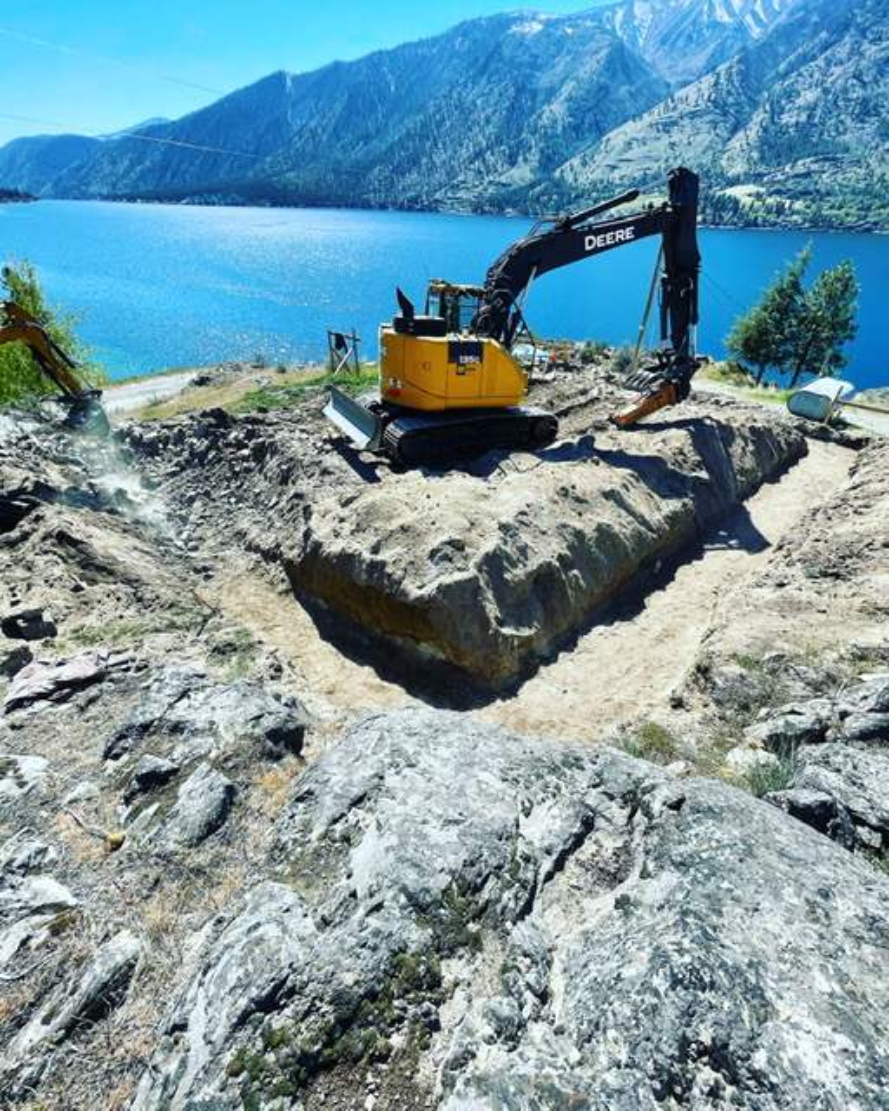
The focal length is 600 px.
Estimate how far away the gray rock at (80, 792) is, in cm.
536.1
